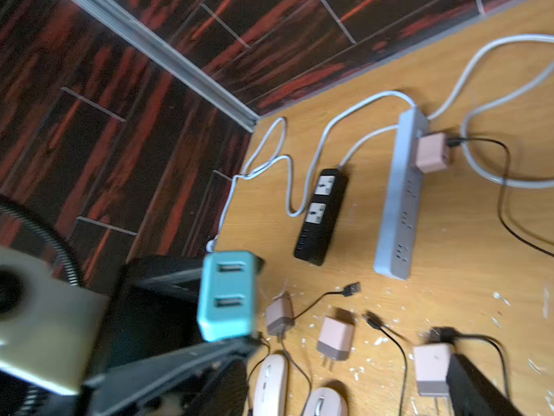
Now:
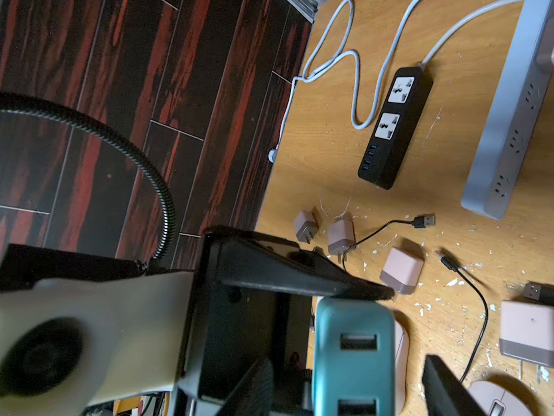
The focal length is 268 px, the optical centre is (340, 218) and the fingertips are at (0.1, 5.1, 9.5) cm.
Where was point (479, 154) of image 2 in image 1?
[382, 230]
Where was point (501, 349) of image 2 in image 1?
[419, 391]
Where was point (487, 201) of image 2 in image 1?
[392, 265]
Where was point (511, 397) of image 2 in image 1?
out of view
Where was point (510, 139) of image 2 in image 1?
[401, 218]
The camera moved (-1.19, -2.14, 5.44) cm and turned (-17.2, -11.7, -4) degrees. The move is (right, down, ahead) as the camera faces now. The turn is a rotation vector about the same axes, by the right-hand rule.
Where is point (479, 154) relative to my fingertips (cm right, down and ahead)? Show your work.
Same point in image 1: (382, 230)
Lens distortion: small
With the camera's turn undone = (382, 230) rotated by (17.2, 11.7, 4) degrees = (445, 151)
Parallax in x = 445 - 479 = -34 px
Pixels from centre = 445 - 340 = 105 px
Depth = (focal length * move right - pixels from centre * move ahead) / parallax = (268 * (-1.19) - 105 * 5.44) / (-34) = (-318.92 - 571.2) / (-34) = -890.12 / (-34) = 26.2 cm
Right of the camera ~ 13.6 cm
Down from the camera ~ -5.8 cm
Offset = (right, down, depth) - fingertips = (13.6, -5.8, 26.2) - (0.1, 5.1, 9.5) = (13.5, -10.9, 16.7) cm
Is that point where the fingertips would close? no
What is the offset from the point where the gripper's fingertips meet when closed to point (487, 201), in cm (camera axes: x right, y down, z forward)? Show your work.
Same point in image 1: (392, 265)
Lens distortion: small
With the camera's turn undone = (392, 265) rotated by (17.2, 11.7, 4) degrees = (451, 190)
Parallax in x = 451 - 487 = -36 px
Pixels from centre = 451 - 340 = 111 px
Depth = (focal length * move right - pixels from centre * move ahead) / parallax = (268 * (-1.19) - 111 * 5.44) / (-36) = (-318.92 - 603.84) / (-36) = -922.76 / (-36) = 25.6 cm
Right of the camera = (x - centre x) * depth / focal length = (487 - 340) * 25.6 / 268 = 14.0 cm
Down from the camera = (y - centre y) * depth / focal length = (201 - 218) * 25.6 / 268 = -1.6 cm
Offset = (right, down, depth) - fingertips = (14.0, -1.6, 25.6) - (0.1, 5.1, 9.5) = (13.9, -6.7, 16.1) cm
Is that point where the fingertips would close? no
